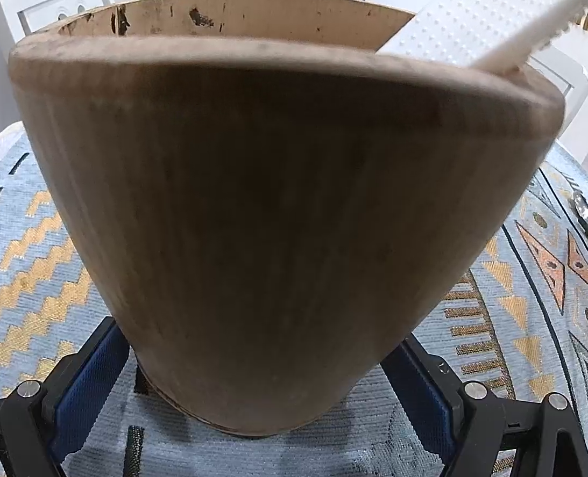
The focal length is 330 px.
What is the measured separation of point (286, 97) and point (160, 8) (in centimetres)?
7.4

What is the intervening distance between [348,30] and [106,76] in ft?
0.280

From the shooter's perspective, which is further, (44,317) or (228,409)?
(44,317)

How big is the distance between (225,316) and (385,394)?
0.105 metres

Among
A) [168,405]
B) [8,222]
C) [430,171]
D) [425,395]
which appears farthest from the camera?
[8,222]

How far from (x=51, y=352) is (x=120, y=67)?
0.487ft

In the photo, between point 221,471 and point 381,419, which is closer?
point 221,471

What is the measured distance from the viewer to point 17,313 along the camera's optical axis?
0.401 ft

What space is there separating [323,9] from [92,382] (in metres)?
0.130

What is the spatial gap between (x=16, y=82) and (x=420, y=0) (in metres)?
1.110

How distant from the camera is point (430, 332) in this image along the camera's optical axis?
0.148m

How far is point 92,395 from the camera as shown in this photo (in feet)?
0.244

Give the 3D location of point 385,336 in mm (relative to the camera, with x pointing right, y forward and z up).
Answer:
(20, 66, -20)

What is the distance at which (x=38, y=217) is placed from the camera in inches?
6.43

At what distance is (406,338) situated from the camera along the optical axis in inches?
3.81

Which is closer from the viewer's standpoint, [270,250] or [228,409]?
[270,250]

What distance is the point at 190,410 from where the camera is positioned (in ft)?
0.313

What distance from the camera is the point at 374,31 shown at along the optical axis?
85 mm

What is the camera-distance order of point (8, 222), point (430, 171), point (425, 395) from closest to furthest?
point (430, 171), point (425, 395), point (8, 222)

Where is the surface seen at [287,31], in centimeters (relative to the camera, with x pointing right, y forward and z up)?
(0.0, 8.9, 6.4)

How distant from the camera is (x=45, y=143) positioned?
0.112 feet

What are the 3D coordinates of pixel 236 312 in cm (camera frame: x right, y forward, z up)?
(-0.8, 4.8, -1.1)

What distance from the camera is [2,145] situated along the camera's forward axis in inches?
7.89
